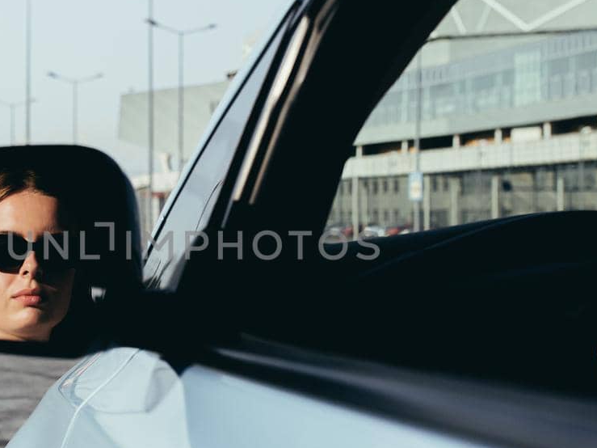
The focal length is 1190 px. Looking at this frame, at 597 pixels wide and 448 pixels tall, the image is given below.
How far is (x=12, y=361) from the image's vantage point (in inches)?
397

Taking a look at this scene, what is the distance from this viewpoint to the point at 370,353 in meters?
1.29

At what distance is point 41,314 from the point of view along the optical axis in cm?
154

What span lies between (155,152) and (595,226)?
8.31 feet

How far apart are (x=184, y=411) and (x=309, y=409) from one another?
31cm

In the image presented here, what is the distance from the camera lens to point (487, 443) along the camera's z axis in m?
0.87

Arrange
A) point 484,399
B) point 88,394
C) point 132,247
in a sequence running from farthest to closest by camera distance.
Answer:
point 88,394 → point 132,247 → point 484,399

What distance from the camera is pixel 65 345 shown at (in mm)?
1541

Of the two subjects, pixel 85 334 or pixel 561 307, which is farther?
pixel 85 334

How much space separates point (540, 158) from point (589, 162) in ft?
0.20

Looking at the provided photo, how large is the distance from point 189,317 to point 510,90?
0.52 m

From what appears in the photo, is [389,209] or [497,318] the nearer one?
[497,318]

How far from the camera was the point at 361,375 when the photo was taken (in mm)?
1108

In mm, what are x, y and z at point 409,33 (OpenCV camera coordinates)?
(136, -236, 1500)

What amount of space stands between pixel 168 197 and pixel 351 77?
545mm

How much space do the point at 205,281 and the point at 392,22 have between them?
0.40 m

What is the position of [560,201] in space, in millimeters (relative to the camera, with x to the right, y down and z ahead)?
(345, -29, 1614)

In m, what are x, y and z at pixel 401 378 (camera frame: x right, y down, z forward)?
(0.09, 0.13, 1.05)

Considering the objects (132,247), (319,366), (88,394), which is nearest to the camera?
(319,366)

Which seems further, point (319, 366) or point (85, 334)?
point (85, 334)

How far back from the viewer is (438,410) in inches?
37.0

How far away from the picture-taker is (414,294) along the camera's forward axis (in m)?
1.39

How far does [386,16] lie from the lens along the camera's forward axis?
4.80 ft
